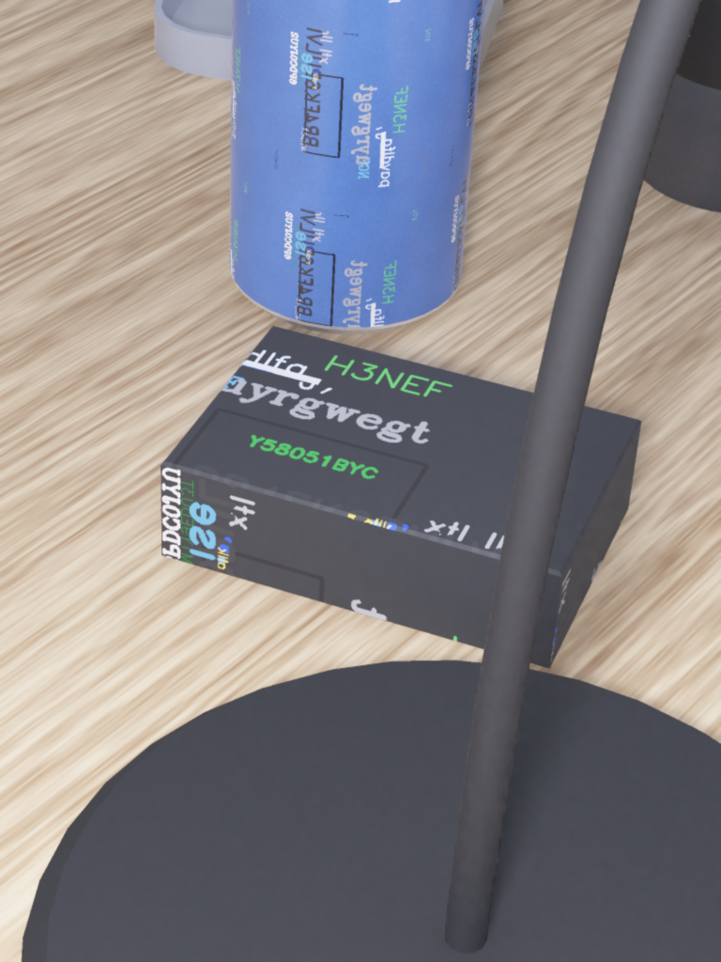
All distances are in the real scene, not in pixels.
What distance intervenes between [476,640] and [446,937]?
0.344 feet

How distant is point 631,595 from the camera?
1.695ft

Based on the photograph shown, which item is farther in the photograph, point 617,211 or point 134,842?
point 134,842

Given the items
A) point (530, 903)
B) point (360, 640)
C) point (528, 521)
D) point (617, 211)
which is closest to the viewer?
point (617, 211)

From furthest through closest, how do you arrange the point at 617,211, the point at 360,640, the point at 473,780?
the point at 360,640
the point at 473,780
the point at 617,211

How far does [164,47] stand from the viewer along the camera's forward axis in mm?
725

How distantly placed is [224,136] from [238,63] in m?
0.12

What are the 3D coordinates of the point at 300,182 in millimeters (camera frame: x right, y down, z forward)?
(-16, -78, 571)

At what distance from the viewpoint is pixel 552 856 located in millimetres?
424

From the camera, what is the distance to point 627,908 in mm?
414

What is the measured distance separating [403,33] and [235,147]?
0.07 metres

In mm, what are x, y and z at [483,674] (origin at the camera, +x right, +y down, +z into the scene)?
(21, 33, 366)

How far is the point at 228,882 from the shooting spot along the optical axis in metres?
0.41

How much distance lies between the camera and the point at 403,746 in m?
0.45

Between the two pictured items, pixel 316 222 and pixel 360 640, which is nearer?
pixel 360 640

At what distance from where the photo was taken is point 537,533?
0.35 m

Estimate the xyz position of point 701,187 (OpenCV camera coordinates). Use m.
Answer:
(0.103, -0.089, 0.662)

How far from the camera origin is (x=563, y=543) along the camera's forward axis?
485 mm

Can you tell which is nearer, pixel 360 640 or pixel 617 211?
pixel 617 211

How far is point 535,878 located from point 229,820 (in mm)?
61

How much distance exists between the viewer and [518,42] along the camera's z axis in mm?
752

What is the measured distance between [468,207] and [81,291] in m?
0.12

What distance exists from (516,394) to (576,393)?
19.9 centimetres
